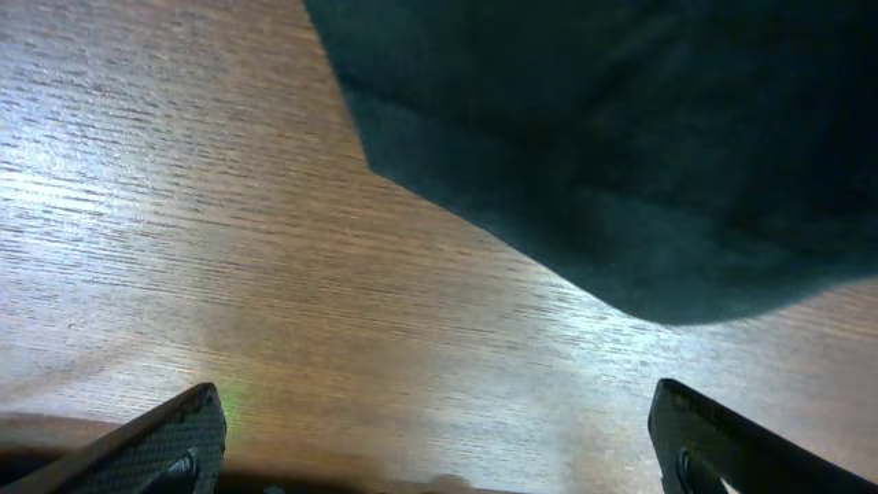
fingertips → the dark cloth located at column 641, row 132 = 8.9 centimetres
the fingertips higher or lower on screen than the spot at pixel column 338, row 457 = higher
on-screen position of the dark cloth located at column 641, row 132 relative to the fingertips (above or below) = above
